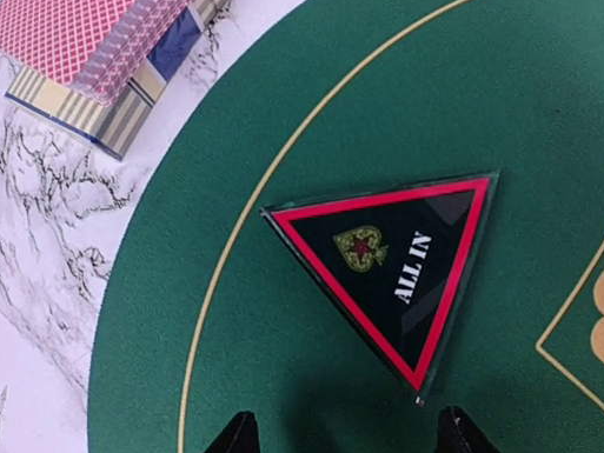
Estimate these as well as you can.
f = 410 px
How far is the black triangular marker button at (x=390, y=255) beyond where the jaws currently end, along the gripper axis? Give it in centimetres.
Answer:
3
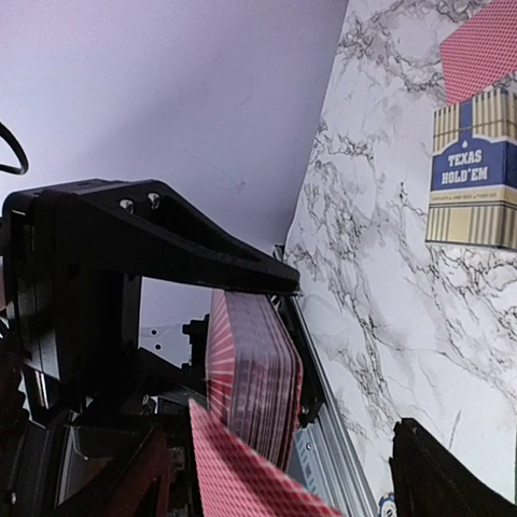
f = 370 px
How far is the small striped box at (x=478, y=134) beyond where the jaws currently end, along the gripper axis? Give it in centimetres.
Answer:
13
